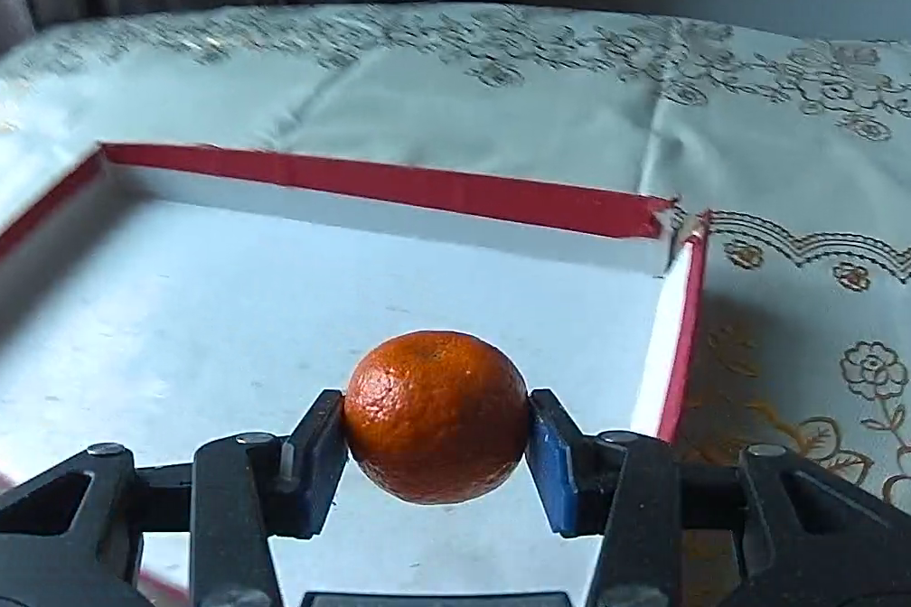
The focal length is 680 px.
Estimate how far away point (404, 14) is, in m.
0.520
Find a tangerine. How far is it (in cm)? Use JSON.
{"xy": [434, 410], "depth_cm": 11.7}
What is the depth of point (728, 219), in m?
0.294
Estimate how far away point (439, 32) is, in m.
0.483
